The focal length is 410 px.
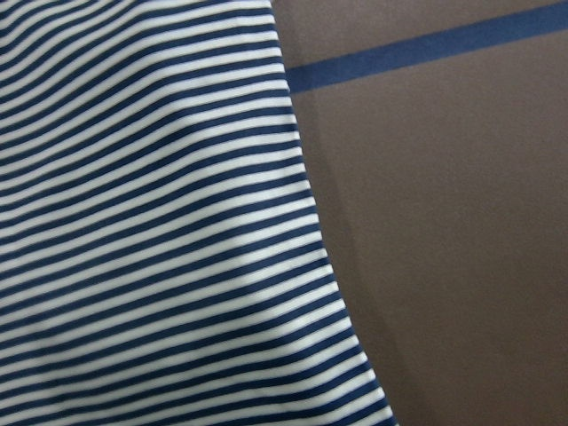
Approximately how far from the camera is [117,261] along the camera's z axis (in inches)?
5.58

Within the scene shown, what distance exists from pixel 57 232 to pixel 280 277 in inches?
3.27

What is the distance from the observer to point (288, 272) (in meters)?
0.136

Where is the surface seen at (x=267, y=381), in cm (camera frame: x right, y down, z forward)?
(-0.6, 5.6, 13.5)

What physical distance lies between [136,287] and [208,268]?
0.026 m

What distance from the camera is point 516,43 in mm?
148

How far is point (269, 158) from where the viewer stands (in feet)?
0.460

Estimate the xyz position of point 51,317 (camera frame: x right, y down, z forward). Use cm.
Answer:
(-8.2, 3.7, 14.3)

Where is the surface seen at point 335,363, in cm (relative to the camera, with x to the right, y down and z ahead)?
(1.6, 4.9, 13.4)

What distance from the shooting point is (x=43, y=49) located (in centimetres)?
15.2

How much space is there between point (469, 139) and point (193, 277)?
0.109m

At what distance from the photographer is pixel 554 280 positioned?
0.143 meters

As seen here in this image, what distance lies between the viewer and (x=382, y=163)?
0.495 feet

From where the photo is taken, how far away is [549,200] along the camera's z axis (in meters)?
0.145

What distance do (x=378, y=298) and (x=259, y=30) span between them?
0.105 meters

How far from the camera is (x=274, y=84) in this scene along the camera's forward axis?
0.474ft

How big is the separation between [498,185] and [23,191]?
0.175 m

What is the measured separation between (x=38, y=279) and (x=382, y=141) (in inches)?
5.27
